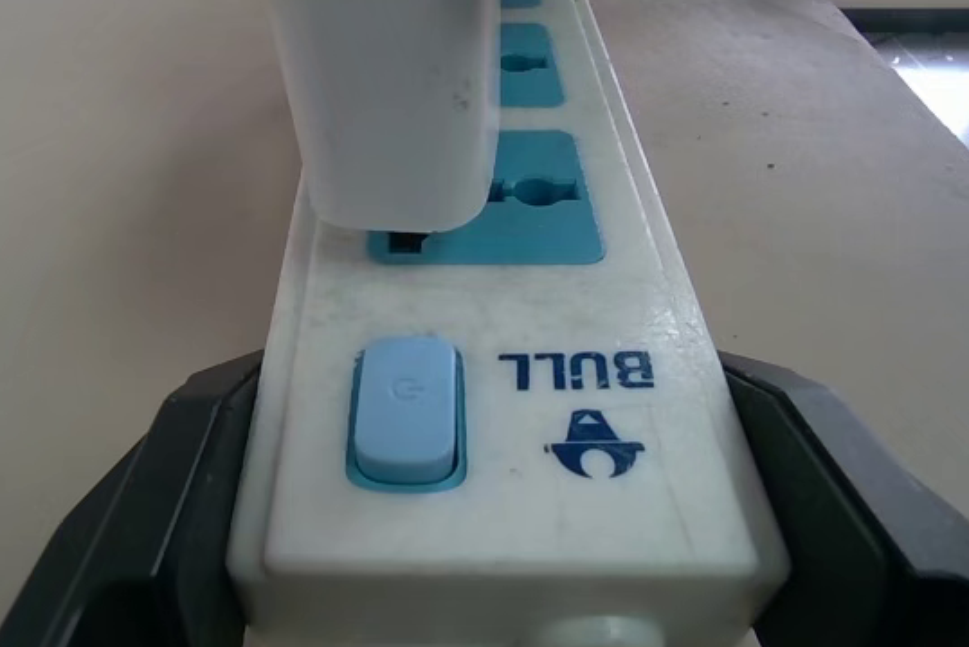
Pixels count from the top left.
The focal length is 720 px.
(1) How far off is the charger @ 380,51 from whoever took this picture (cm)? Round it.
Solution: ~7 cm
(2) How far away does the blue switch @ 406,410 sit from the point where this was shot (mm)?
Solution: ~76 mm
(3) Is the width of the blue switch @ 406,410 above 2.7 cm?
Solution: no
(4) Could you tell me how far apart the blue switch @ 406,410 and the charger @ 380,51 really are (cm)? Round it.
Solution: ~4 cm
